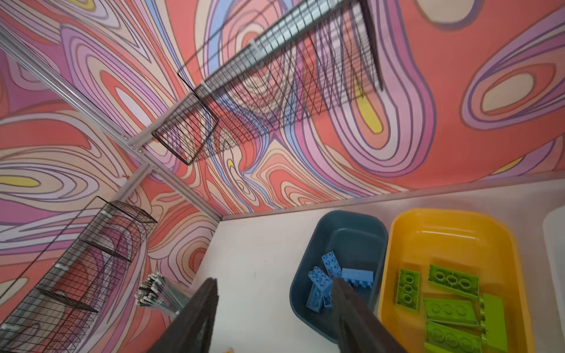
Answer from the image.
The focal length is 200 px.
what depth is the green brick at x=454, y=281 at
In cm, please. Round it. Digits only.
34
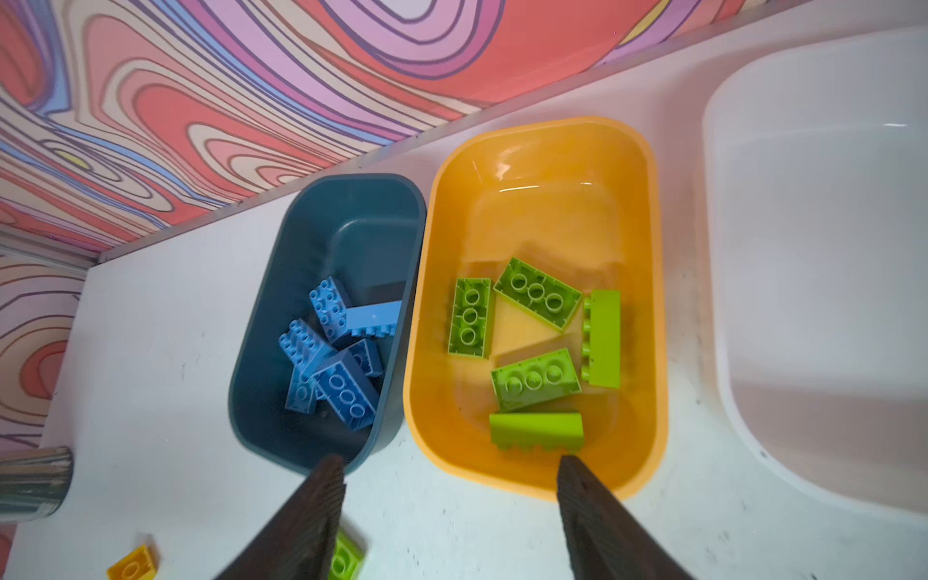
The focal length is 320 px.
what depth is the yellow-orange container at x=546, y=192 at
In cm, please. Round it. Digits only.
30
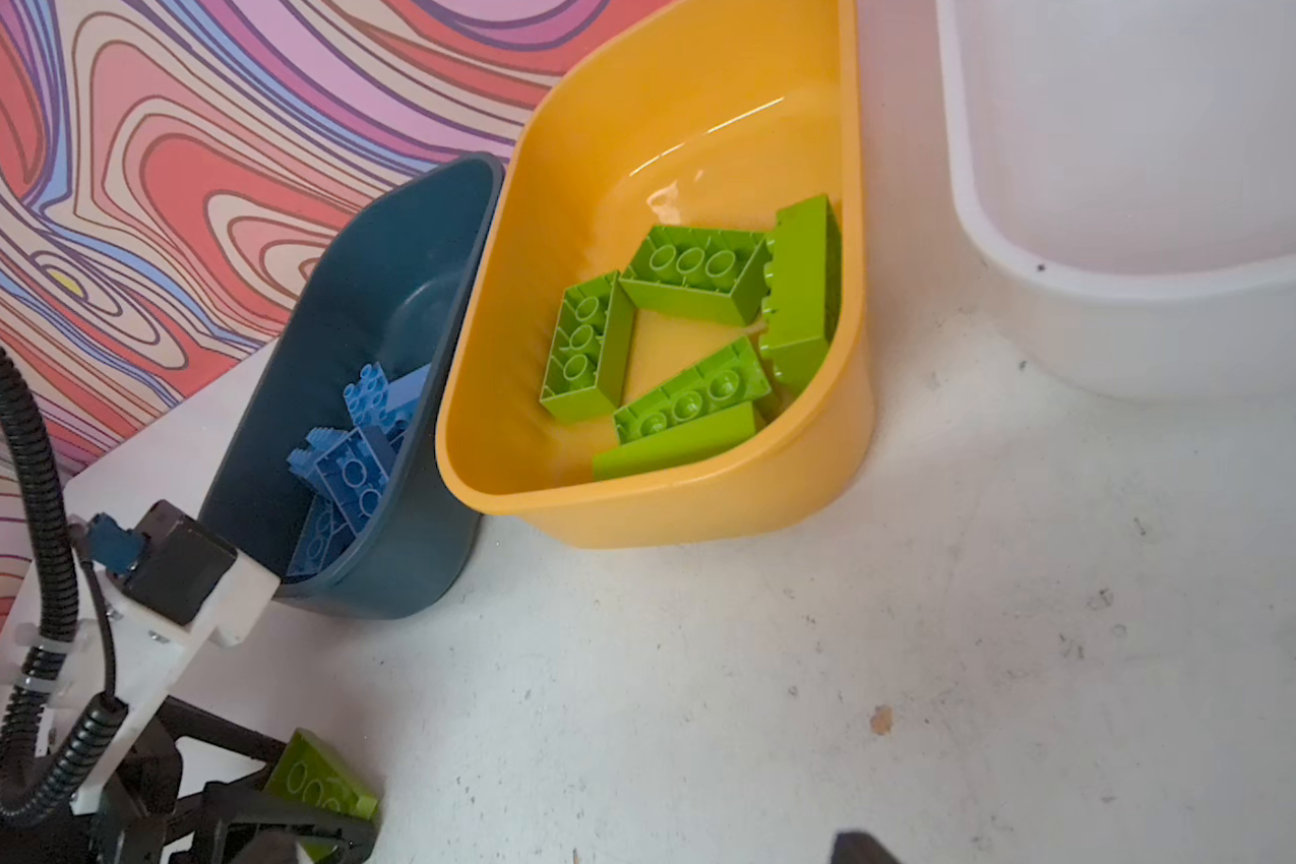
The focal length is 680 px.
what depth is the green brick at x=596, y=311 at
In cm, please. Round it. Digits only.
32
